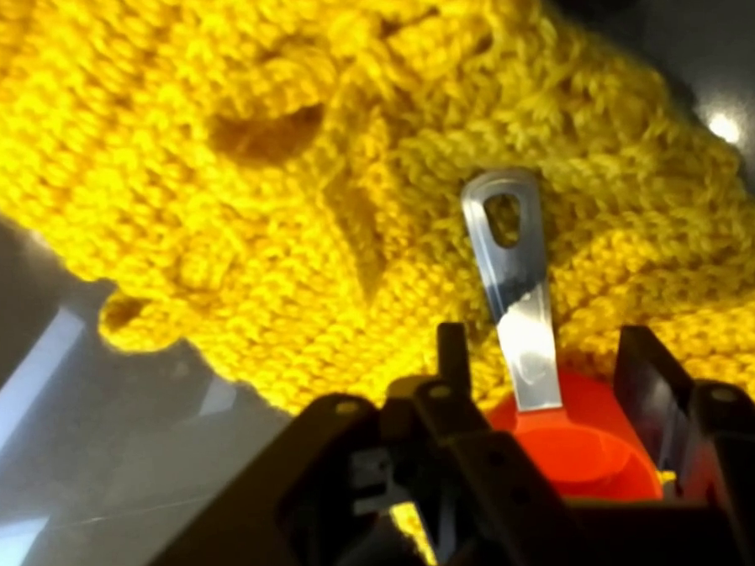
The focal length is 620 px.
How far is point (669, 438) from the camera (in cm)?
13.7
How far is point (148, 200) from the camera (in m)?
0.158
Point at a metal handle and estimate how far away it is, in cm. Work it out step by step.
Position in the image: (511, 266)
Edges: (486, 294), (547, 286)
Span in the image = √((547 − 486)² + (294 − 286)²) = 62 px
True span ≈ 1.7 cm
Depth = focal length × true span / span in the image = 620 × 1.7 / 62 = 17.0 cm
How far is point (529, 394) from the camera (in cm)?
17.9
